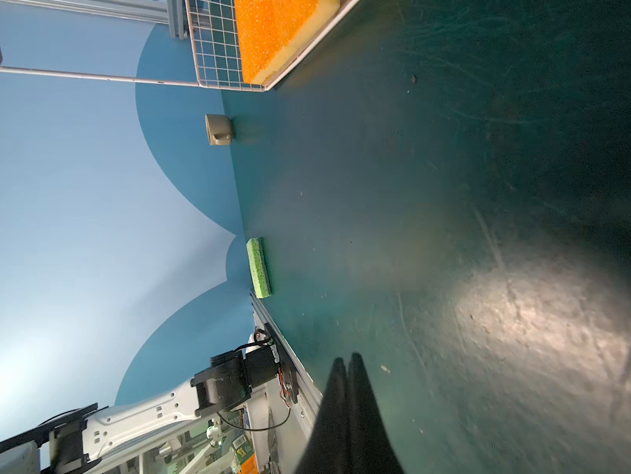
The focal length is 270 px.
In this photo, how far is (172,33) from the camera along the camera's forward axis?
689 mm

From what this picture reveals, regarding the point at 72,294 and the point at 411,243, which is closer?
the point at 411,243

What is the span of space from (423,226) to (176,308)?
80.4 cm

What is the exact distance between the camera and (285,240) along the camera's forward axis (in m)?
0.406

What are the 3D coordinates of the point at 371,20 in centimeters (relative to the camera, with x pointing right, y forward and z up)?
(3.5, 15.3, 12.6)

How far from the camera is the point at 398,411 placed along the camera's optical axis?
211 millimetres

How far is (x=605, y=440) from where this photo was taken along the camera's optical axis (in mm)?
90

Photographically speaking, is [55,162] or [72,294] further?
[72,294]

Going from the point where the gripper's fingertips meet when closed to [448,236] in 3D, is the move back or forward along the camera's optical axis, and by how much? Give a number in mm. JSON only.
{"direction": "forward", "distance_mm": 36}

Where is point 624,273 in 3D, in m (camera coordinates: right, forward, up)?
(0.097, 0.075, -0.011)

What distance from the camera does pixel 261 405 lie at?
0.891m

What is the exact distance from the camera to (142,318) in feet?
2.522

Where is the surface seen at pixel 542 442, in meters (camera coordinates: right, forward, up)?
(0.099, 0.112, -0.083)

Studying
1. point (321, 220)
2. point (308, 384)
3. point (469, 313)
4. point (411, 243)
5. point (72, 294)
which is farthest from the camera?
point (72, 294)

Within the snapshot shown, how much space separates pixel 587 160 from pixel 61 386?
3.320ft

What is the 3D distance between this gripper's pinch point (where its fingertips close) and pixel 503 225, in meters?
0.087

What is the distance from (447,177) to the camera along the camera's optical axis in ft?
0.417

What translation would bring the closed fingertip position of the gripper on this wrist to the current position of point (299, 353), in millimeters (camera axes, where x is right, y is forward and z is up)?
(-31, 354, -131)

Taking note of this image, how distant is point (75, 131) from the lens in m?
0.667

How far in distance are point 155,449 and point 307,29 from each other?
1.225m

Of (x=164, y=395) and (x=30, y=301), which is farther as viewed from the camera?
(x=30, y=301)

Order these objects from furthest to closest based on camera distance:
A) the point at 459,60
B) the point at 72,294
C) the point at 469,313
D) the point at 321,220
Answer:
1. the point at 72,294
2. the point at 321,220
3. the point at 469,313
4. the point at 459,60

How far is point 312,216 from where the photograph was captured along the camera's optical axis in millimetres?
297

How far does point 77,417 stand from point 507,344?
0.666 m

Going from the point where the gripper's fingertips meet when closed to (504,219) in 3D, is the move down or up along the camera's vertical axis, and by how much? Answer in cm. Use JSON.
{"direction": "up", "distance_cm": 5.0}

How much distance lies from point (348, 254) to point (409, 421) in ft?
0.413

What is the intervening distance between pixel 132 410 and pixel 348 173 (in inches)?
21.54
